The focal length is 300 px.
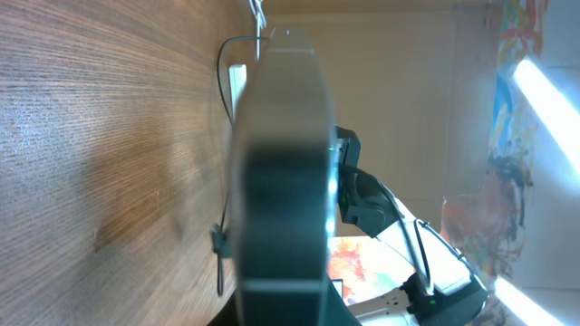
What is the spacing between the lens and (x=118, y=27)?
0.23 meters

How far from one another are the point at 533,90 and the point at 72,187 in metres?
2.98

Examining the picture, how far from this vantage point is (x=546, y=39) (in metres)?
2.38

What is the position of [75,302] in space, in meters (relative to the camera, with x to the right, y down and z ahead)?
(-0.134, 0.087, 0.182)

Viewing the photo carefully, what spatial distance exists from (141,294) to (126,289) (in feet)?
0.09

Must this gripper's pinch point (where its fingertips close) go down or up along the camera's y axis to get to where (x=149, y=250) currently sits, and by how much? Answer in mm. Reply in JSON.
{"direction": "down", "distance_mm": 46}

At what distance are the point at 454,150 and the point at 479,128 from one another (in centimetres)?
11.1

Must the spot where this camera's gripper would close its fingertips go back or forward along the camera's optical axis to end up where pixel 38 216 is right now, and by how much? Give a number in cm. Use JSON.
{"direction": "forward", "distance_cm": 6.2}

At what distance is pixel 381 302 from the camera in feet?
1.69

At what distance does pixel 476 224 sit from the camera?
2703 millimetres

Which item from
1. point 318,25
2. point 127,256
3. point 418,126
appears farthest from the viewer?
point 418,126

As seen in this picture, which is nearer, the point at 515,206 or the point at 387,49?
the point at 387,49

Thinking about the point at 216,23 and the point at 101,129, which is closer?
the point at 101,129

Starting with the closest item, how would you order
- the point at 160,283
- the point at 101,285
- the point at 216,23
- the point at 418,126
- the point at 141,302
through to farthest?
1. the point at 101,285
2. the point at 141,302
3. the point at 160,283
4. the point at 216,23
5. the point at 418,126

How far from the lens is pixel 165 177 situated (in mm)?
302

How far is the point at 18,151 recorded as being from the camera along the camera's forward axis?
5.78 inches

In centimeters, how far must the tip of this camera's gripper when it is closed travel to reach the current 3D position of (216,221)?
40.3

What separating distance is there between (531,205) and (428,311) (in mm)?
2965

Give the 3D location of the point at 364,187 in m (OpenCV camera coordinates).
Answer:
(0.102, 0.033, 0.406)

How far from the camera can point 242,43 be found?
68.2cm

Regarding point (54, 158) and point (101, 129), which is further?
point (101, 129)

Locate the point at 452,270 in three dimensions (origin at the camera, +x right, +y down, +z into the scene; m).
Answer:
(0.249, 0.163, 0.447)

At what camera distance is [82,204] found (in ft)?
0.62

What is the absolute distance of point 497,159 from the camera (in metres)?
2.60

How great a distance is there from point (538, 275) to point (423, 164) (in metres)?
2.66

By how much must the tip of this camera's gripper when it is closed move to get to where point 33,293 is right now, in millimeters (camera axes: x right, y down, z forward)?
(-135, 35, 60)

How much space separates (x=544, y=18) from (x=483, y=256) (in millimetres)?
2105
